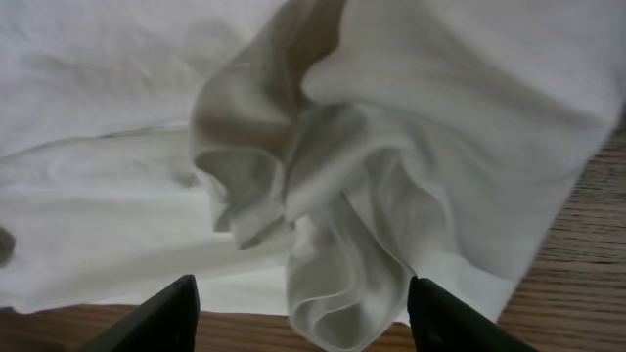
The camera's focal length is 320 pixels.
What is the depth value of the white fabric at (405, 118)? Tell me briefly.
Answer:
5 inches.
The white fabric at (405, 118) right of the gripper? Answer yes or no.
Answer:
Yes.
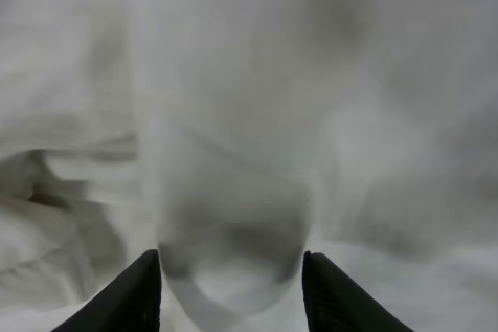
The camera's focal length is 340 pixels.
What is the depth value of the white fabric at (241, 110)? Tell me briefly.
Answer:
5 inches.
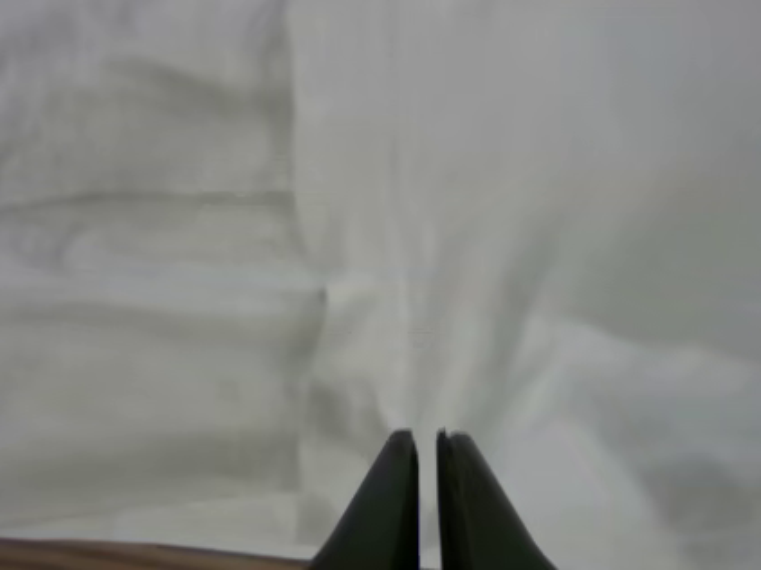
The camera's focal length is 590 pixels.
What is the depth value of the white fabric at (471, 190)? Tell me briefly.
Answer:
6 inches.
